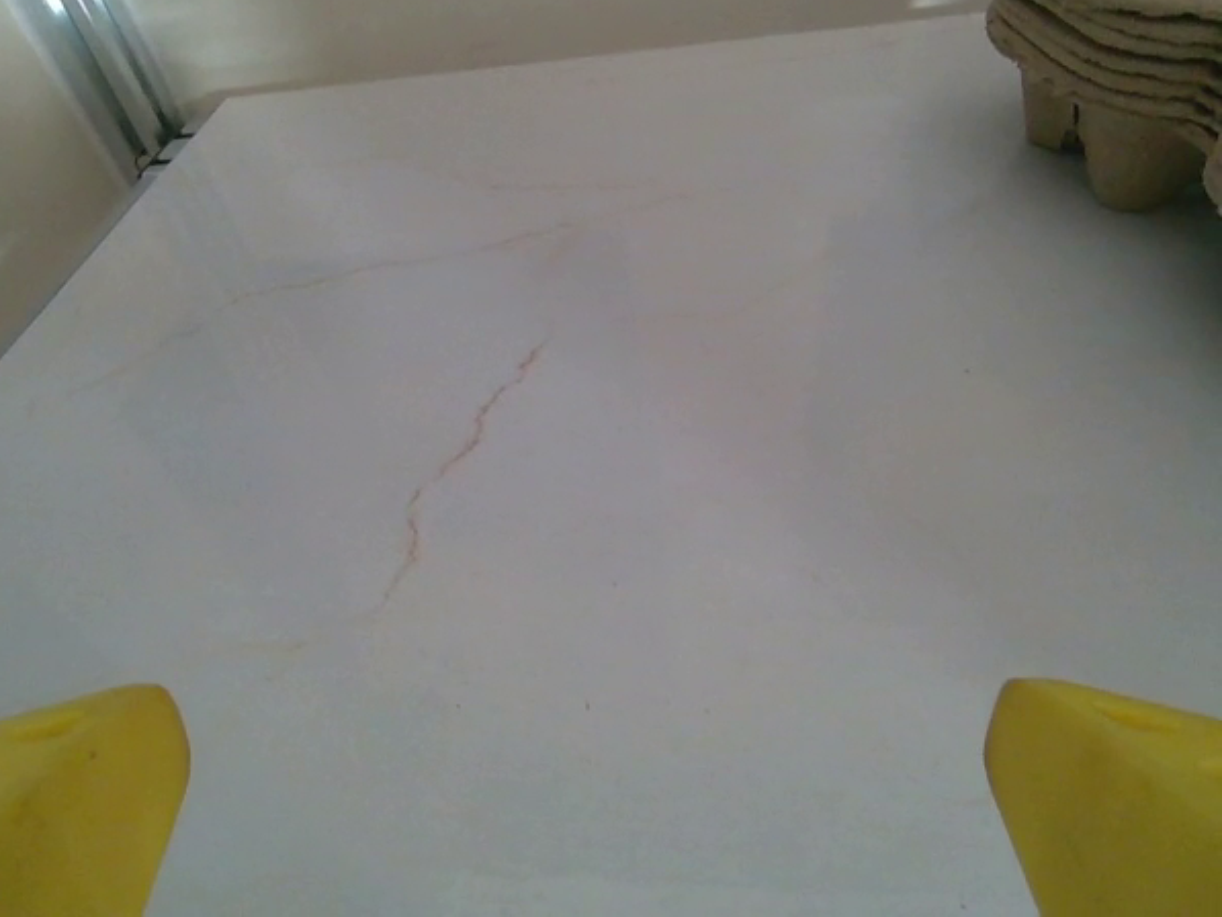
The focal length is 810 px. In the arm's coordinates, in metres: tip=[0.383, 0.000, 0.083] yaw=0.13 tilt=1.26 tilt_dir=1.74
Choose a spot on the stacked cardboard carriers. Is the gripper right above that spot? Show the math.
Stacked cardboard carriers: at (1118, 76)
Spot straight below the gripper: (631, 904)
Error right in the picture ≈ 0.148 m
Error up in the picture ≈ 0.177 m
Picture right, in the arm's axes = (cos(yaw), sin(yaw)) = (cos(0.13), sin(0.13)) = (0.992, 0.130)
Picture up, in the arm's axes = (-sin(yaw), cos(yaw)) = (-0.130, 0.992)
Move = error right × picture right + error up × picture up = 0.148 × (0.992, 0.130) + 0.177 × (-0.130, 0.992) = (0.124, 0.195) m
New position = tip + move = (0.383, 0.000) + (0.124, 0.195) = (0.507, 0.195) m
Length of the move = √(0.124² + 0.195²) = 0.231 m
Lined up (within 0.02 m)? 0.231 ≥ 0.02, so no
